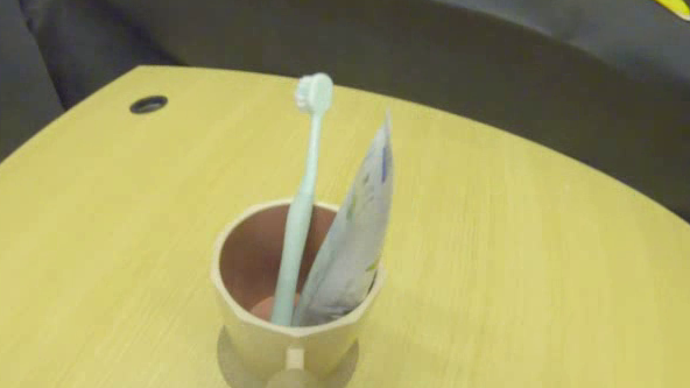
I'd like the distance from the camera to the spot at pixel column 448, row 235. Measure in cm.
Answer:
31.8 centimeters
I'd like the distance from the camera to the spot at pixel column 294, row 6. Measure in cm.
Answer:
42.3 centimeters
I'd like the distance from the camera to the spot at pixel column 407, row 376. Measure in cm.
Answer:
21.8 centimeters
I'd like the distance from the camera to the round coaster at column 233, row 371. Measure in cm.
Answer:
20.4 centimeters
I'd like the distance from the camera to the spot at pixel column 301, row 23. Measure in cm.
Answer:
44.1 centimeters
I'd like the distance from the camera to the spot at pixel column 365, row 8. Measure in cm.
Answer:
40.5 centimeters
